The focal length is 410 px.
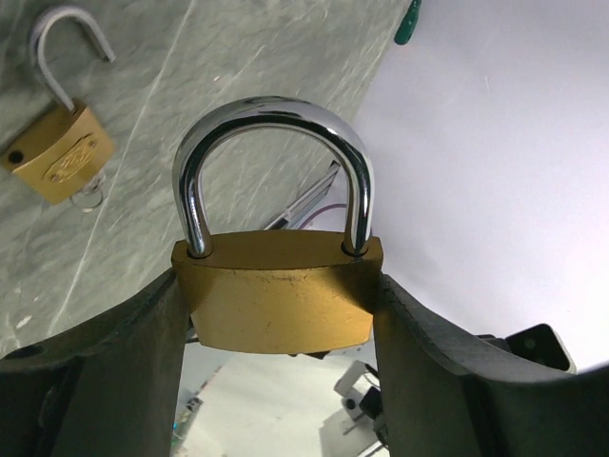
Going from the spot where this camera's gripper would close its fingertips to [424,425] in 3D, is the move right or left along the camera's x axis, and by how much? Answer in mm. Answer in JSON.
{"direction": "right", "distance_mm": 32}

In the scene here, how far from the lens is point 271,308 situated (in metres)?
0.123

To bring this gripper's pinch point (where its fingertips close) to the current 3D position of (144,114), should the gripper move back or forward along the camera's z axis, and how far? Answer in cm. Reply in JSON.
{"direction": "forward", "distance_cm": 5.6}

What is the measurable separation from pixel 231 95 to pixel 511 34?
1.465 feet

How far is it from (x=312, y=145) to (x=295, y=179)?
0.053m

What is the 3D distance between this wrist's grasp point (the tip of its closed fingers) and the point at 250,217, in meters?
0.322

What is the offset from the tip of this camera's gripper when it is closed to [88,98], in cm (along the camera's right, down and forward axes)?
(-8.2, -7.2, 2.0)

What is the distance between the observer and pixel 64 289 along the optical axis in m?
0.233

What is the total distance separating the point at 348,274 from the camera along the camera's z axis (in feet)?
0.404

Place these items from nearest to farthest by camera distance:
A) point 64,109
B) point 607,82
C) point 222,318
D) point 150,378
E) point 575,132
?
point 150,378 < point 222,318 < point 64,109 < point 607,82 < point 575,132

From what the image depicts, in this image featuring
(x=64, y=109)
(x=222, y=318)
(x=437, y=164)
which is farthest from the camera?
(x=437, y=164)

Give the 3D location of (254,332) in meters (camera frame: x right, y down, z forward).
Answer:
(-0.016, 0.033, 0.129)

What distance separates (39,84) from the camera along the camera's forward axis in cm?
14.6

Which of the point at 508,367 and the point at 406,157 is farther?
the point at 406,157

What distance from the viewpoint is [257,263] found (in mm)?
120

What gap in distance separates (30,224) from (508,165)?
613 mm

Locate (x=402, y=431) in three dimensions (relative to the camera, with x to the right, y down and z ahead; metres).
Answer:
(0.024, 0.051, 0.102)

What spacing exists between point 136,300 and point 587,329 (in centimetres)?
78.5

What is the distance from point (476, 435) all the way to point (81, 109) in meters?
0.166

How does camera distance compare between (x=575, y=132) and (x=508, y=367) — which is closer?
(x=508, y=367)

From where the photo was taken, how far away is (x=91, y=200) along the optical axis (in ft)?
0.682

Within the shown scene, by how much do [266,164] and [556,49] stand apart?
1.344 ft

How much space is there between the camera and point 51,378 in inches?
2.37

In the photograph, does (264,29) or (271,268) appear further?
(264,29)

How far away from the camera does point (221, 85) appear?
0.821 feet

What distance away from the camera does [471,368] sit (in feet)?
0.226

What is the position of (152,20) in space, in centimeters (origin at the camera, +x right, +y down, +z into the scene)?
(-6.5, -8.8, 17.4)
